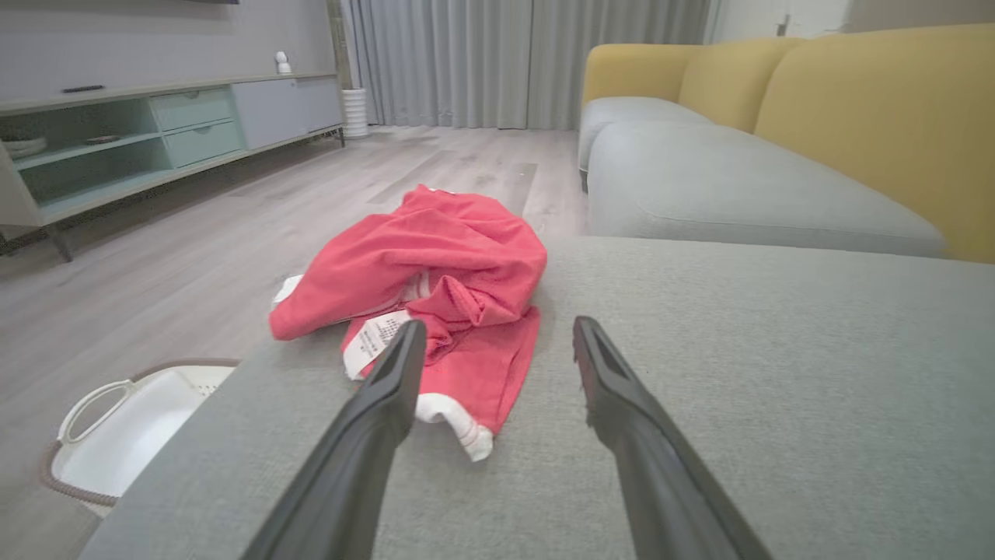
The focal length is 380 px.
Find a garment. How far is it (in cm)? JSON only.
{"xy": [440, 259], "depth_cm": 28.3}
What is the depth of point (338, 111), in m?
2.72
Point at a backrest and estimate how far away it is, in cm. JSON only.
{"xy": [879, 99], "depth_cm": 84.7}
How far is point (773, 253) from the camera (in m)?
0.43
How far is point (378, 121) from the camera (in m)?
3.71
